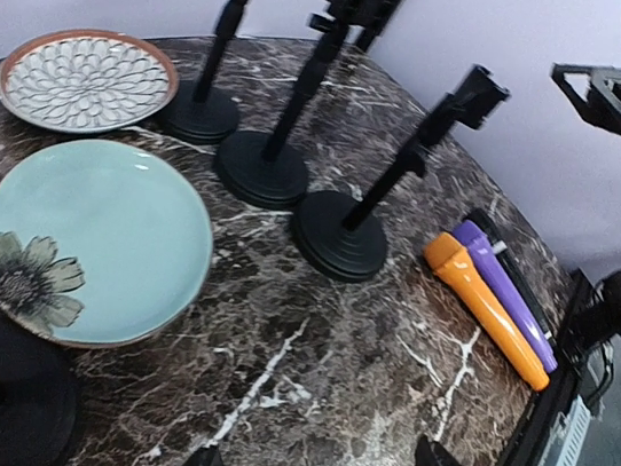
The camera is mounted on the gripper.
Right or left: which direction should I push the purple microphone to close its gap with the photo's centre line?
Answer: Left.
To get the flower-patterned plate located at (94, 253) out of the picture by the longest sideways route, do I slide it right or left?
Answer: Right.
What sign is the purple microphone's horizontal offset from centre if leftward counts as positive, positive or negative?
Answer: Negative.
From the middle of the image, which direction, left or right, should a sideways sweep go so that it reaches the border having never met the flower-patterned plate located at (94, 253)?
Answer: Right.
